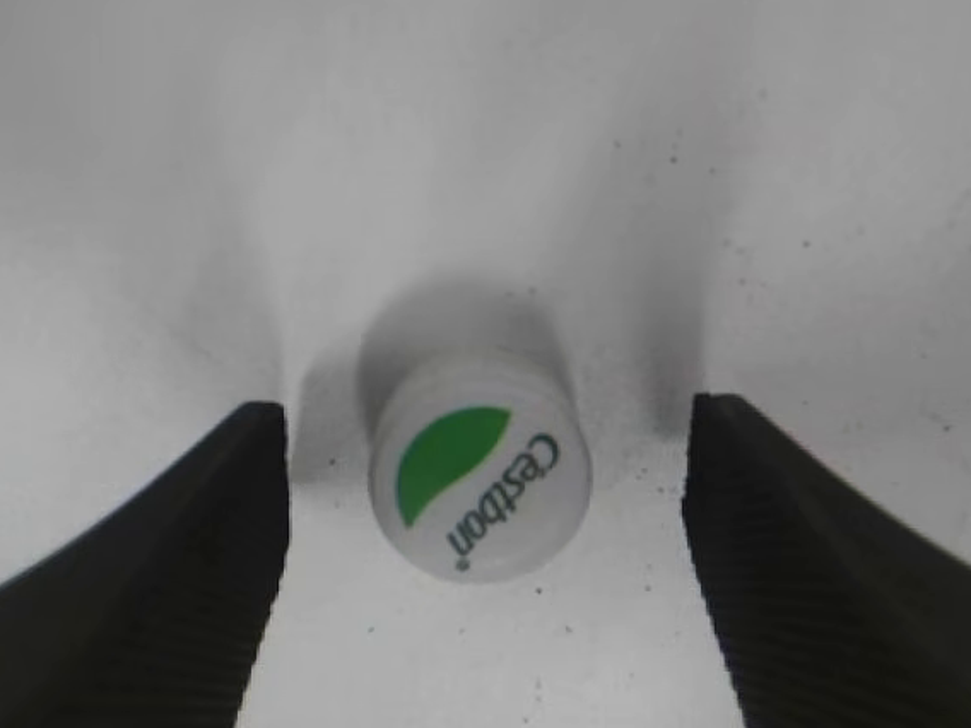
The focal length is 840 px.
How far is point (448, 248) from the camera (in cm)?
11.5
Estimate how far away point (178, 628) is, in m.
0.082
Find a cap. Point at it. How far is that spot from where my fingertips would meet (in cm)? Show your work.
Where the fingertips would meet: at (493, 462), depth: about 12.1 cm
Cap: at (482, 481), depth: about 11.2 cm
Forward = object depth - fingertip depth = 11.2 - 12.1 = -0.9 cm
Right of the fingertips: about -0.1 cm
Down from the fingertips: about 0.0 cm
Total distance = sqrt(forward^2 + right^2 + down^2) = sqrt((-0.9)^2 + (-0.1)^2 + 0.0^2) = 0.9 cm
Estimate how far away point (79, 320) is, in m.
0.116
